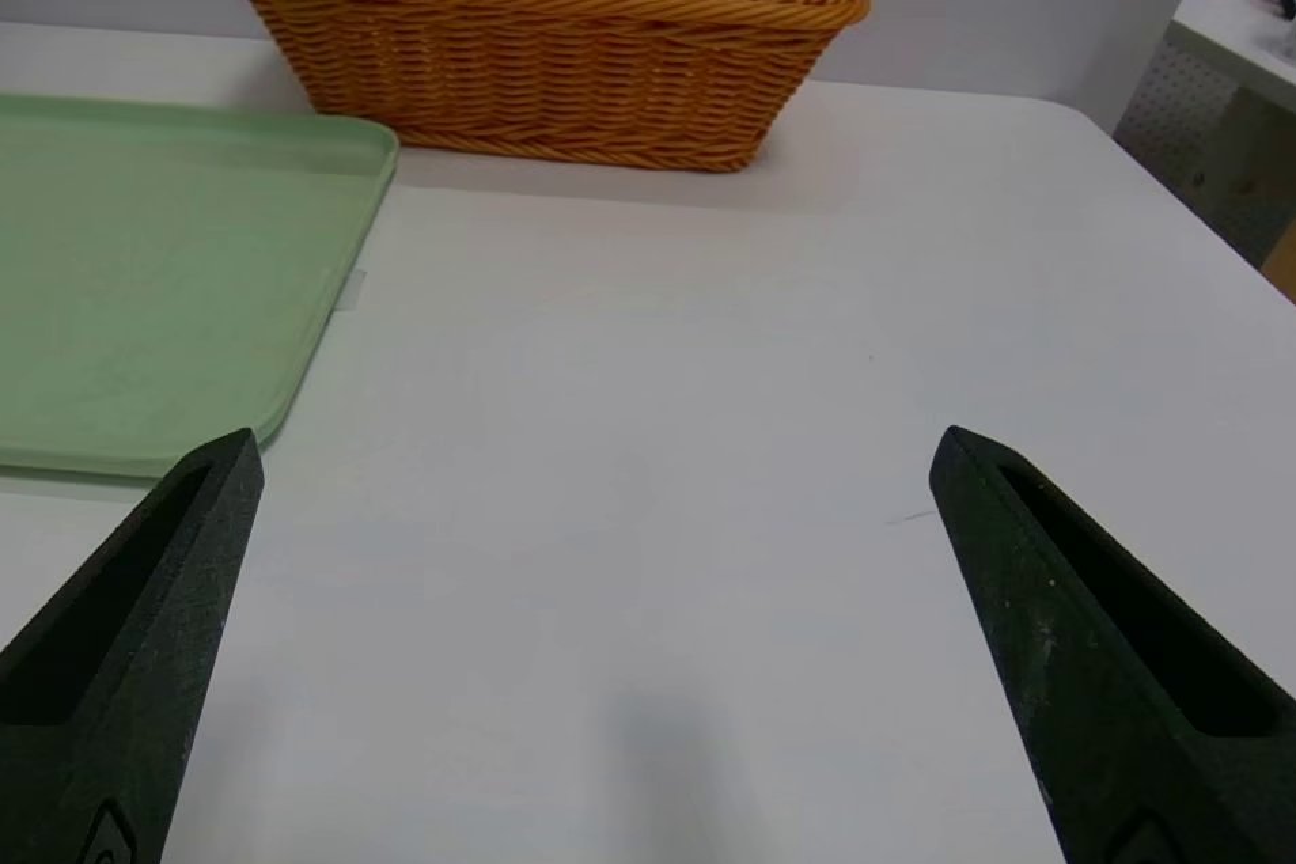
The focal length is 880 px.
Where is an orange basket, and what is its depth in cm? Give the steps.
Pixel: (635, 83)
Edge pixels: (303, 85), (798, 85)
Size in the image = 798 - 303 = 495 px
Actual size ≈ 23.7 cm
Depth = focal length * actual size / size in the image = 880 * 23.7 / 495 = 42.1 cm
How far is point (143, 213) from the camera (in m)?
0.384
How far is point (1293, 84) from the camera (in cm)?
61.0
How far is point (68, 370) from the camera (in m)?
0.300
